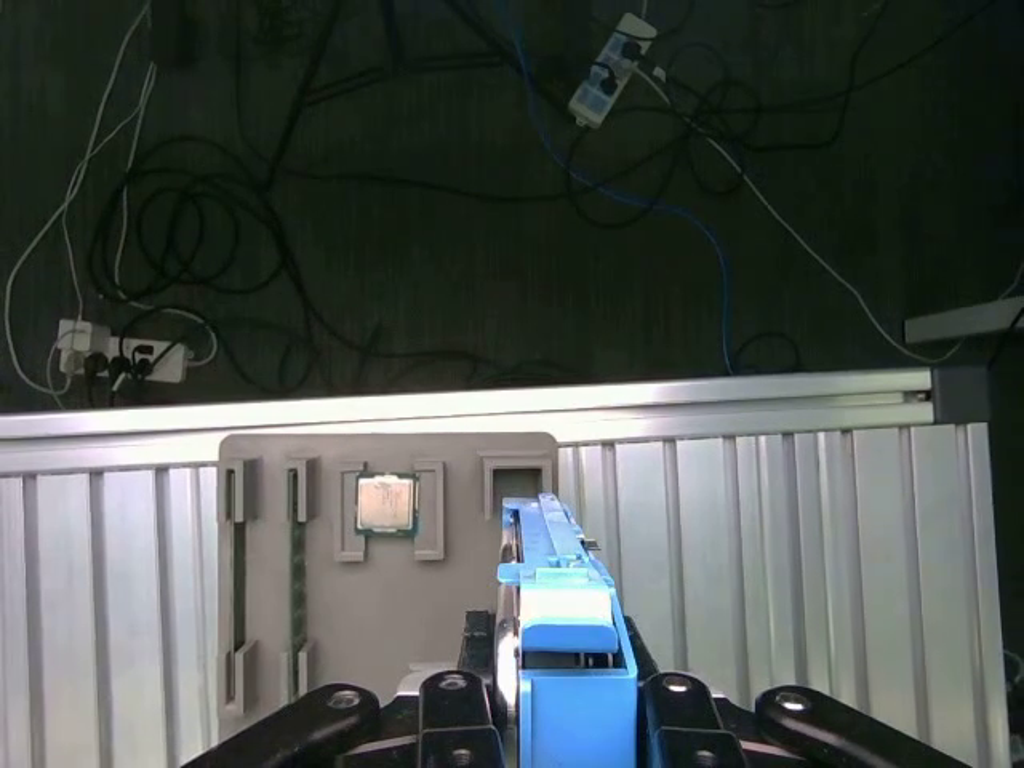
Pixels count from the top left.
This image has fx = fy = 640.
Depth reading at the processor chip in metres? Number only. 0.38
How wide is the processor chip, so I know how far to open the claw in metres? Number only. 0.03
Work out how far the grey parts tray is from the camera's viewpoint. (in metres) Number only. 0.38
